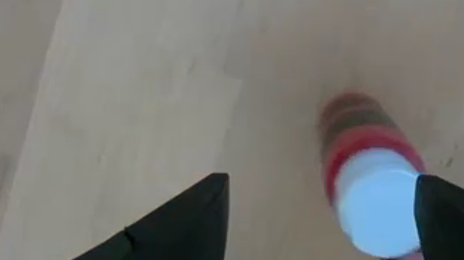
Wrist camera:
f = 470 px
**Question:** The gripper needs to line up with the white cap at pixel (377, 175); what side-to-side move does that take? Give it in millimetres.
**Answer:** 18 millimeters right

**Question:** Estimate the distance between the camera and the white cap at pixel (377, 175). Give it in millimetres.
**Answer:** 130 millimeters

